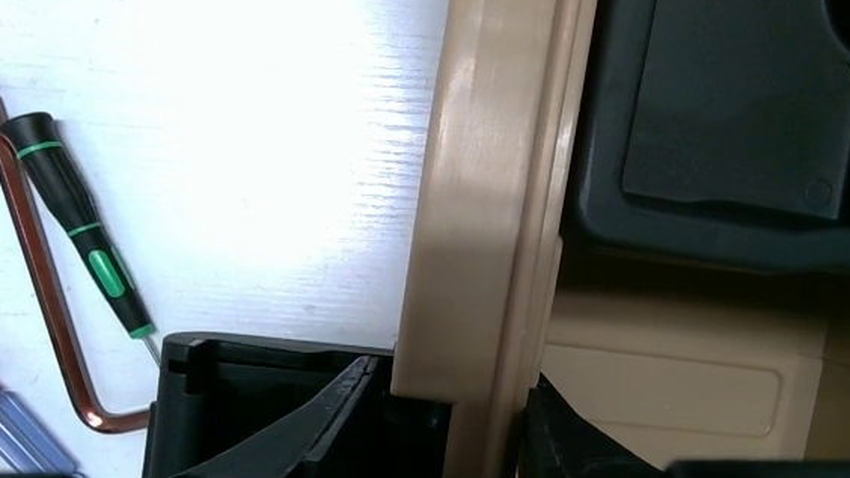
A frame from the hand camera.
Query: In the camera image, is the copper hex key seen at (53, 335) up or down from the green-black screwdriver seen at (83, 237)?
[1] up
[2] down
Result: 2
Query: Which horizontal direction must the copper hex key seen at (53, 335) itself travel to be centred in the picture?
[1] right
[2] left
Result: 1
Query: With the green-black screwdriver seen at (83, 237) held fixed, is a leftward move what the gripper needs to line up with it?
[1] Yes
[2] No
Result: 1
